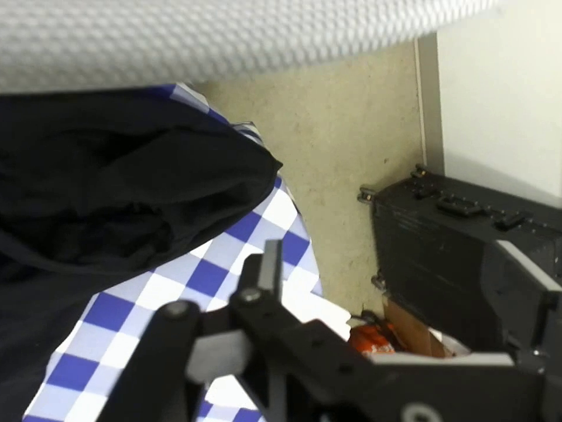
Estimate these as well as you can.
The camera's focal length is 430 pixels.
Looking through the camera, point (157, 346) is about 0.10 m away.
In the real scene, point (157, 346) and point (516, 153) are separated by 1.32 m, point to point.
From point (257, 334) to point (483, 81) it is 1.31 m.
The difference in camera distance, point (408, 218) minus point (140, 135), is 0.82 m.
